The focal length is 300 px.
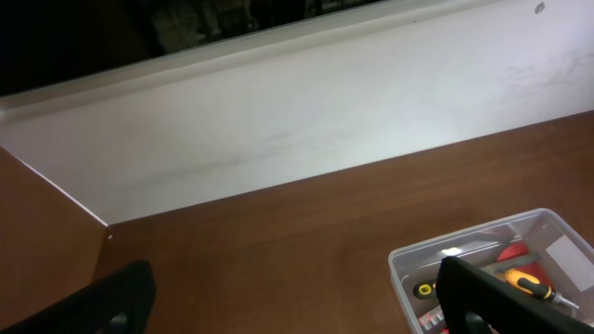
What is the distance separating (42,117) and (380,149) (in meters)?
0.725

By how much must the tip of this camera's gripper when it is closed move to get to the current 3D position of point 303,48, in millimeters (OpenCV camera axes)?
(12, -245, 440)

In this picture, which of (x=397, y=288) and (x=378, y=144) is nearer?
(x=397, y=288)

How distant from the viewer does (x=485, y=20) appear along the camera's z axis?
546mm

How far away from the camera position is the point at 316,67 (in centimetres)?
56.6

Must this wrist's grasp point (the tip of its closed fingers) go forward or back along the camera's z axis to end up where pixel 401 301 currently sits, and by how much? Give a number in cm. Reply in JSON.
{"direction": "forward", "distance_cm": 43.1}

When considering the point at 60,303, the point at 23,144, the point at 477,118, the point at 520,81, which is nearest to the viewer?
the point at 60,303

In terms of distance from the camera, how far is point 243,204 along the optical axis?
2.586 ft

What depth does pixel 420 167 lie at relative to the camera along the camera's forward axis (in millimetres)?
771

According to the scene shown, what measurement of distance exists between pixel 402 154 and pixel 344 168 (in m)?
0.158

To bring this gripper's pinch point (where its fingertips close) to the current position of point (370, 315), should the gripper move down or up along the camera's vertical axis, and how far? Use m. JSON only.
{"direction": "down", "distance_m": 0.248}

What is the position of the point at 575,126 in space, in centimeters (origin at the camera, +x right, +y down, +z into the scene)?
(71.9, -10.6, 77.1)

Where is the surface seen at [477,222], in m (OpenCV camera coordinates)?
(0.391, 0.119, 0.651)

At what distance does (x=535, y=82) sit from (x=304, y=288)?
2.281 feet

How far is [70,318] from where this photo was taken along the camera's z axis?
2.42 inches

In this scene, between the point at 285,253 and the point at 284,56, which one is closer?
the point at 284,56

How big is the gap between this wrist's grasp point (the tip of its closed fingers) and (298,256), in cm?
59.8

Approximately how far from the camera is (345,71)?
58.3cm

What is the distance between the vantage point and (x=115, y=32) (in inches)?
20.02

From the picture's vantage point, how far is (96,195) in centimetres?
72.4

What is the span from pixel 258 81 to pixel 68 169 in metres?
0.467

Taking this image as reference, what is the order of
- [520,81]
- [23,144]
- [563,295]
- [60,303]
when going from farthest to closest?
1. [520,81]
2. [23,144]
3. [563,295]
4. [60,303]

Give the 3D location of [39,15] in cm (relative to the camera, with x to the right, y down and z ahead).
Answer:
(-41.4, -24.4, 47.9)

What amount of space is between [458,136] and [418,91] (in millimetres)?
232

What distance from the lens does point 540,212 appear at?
544 mm

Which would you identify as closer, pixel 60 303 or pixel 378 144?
pixel 60 303

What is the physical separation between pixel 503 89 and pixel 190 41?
2.237ft
